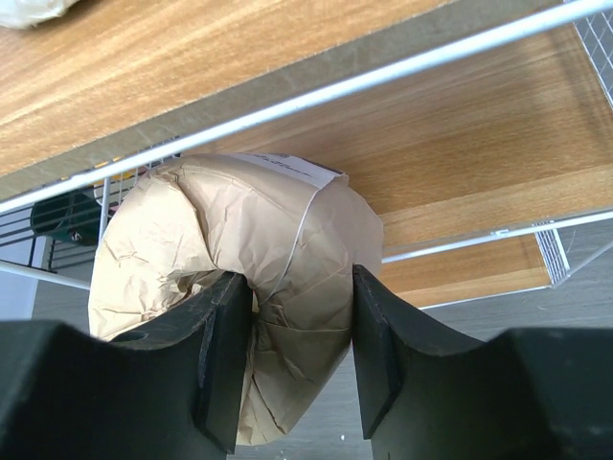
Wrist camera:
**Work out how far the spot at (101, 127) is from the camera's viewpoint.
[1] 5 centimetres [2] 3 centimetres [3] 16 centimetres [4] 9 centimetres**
4

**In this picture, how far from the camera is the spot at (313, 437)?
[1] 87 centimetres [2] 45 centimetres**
2

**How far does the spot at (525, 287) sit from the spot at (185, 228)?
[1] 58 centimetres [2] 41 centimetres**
2

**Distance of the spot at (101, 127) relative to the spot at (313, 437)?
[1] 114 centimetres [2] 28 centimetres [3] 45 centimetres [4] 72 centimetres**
3

